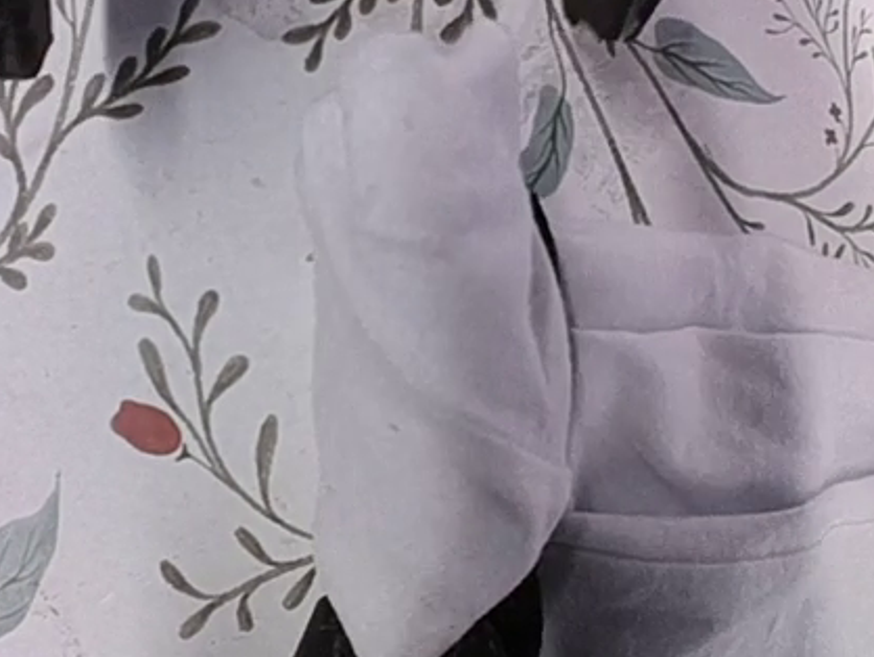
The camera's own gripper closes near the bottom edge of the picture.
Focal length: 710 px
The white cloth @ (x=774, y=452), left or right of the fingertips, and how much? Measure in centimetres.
6.3 cm right

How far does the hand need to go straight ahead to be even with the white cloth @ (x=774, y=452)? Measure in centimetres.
1.8 cm

